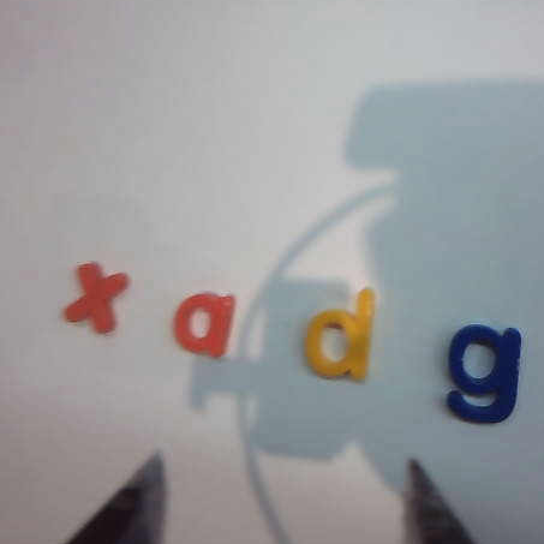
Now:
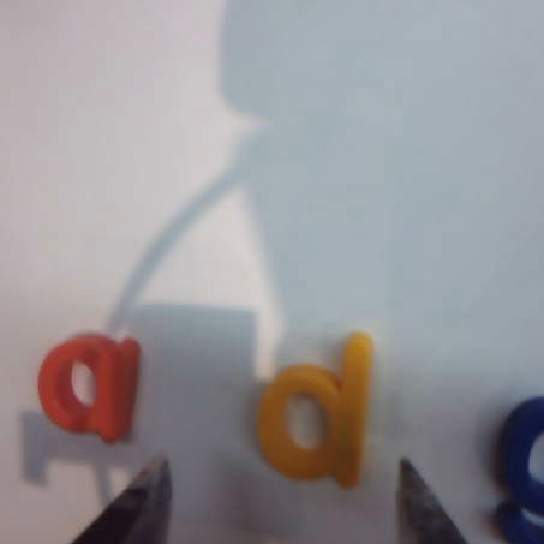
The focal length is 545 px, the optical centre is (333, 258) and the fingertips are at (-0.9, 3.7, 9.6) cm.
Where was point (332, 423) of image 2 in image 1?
[350, 342]
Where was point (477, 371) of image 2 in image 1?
[435, 311]
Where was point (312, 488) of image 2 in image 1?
[336, 384]
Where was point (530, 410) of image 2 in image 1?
[464, 331]
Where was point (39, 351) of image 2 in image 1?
[173, 304]
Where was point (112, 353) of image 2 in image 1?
[218, 303]
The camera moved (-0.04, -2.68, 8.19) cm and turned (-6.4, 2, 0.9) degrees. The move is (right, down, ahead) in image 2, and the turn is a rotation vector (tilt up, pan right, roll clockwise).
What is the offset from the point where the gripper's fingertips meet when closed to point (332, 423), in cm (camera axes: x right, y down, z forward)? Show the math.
Same point in image 1: (350, 342)
Lens distortion: small
Without the rotation = (350, 342) rotated by (6.4, -2, -0.9) degrees = (332, 280)
Shift in y = 280 − 423 = -143 px
Pixels from centre = 280 − 258 = 22 px
Depth = (focal length × move down − pixels from centre × move ahead) / shift = (545 × (-2.68) − 22 × 8.19) / (-143) = (-1460.6 − 180.18) / (-143) = -1640.78 / (-143) = 11.5 cm
Right of the camera = (x − centre x) × depth / focal length = (332 − 333) × 11.5 / 545 = 0.0 cm
Down from the camera = (y − centre y) × depth / focal length = (423 − 258) × 11.5 / 545 = 3.5 cm
Offset = (right, down, depth) − fingertips = (0.0, 3.5, 11.5) − (-0.9, 3.7, 9.6) = (0.9, -0.2, 1.9) cm
Is that point where the fingertips would close? no
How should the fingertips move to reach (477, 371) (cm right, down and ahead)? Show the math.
Same point in image 1: (435, 311)
Lens distortion: small
Without the rotation = (435, 311) rotated by (6.4, -2, -0.9) degrees = (415, 248)
Shift in y = 248 − 371 = -123 px
Pixels from centre = 248 − 258 = -10 px
Depth = (focal length × move down − pixels from centre × move ahead) / shift = (545 × (-2.68) − (-10) × 8.19) / (-123) = (-1460.6 − (-81.9)) / (-123) = -1378.7 / (-123) = 11.2 cm
Right of the camera = (x − centre x) × depth / focal length = (477 − 333) × 11.2 / 545 = 3.0 cm
Down from the camera = (y − centre y) × depth / focal length = (371 − 258) × 11.2 / 545 = 2.3 cm
Offset = (right, down, depth) − fingertips = (3.0, 2.3, 11.2) − (-0.9, 3.7, 9.6) = (3.9, -1.4, 1.6) cm
Is that point where the fingertips would close? no
